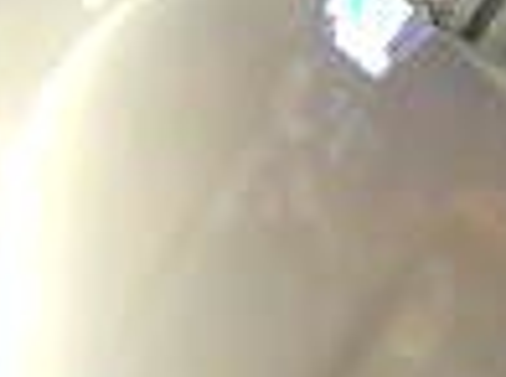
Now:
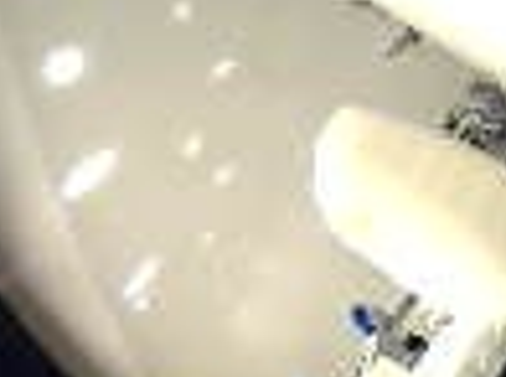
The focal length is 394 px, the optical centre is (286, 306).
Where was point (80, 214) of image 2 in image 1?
out of view
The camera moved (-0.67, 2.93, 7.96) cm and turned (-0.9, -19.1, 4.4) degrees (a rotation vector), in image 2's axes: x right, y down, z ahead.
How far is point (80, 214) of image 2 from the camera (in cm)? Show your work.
In image 1: out of view, so can't triangulate
Estimated depth ≈ 135.4 cm
